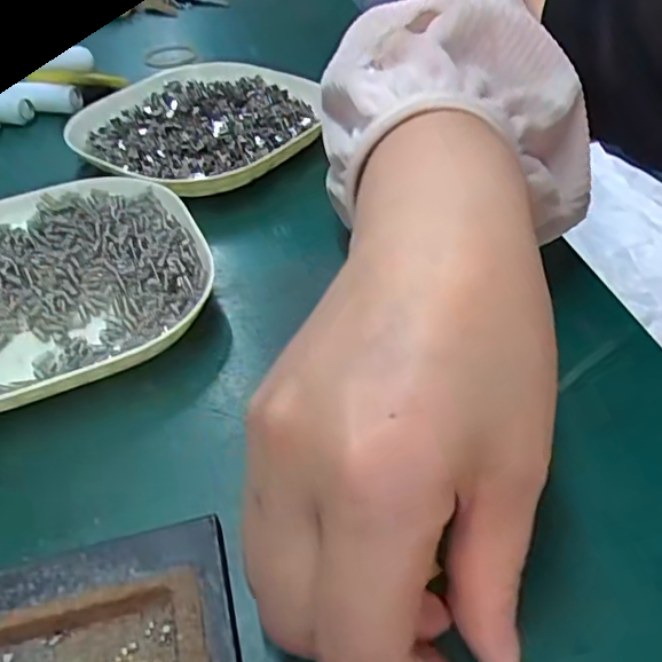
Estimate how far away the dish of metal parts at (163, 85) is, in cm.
39.9
